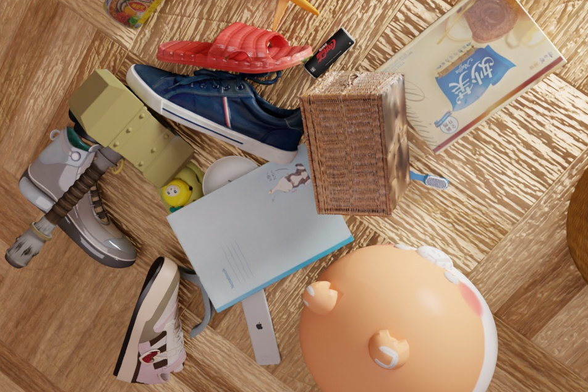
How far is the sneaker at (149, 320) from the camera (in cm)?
98.9
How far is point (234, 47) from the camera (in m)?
0.835
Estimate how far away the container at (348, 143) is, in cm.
80.6
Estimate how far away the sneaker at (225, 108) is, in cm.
87.3
